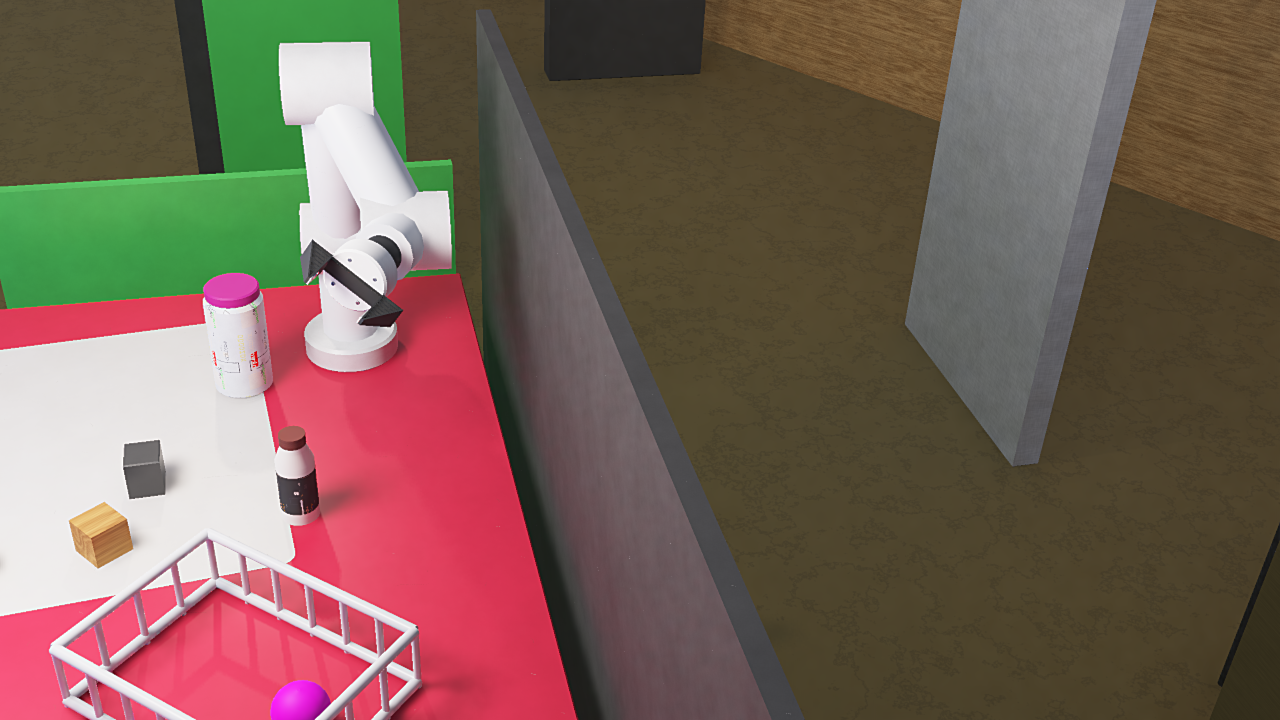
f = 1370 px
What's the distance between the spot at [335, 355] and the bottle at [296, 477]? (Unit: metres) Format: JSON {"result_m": 0.32}
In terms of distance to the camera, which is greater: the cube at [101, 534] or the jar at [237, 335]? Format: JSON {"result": "jar"}
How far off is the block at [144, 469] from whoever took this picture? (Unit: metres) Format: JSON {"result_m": 1.58}
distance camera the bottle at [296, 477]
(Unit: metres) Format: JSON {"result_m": 1.54}
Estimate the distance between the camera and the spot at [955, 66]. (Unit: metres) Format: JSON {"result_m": 3.20}
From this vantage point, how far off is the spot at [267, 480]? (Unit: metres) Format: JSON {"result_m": 1.64}
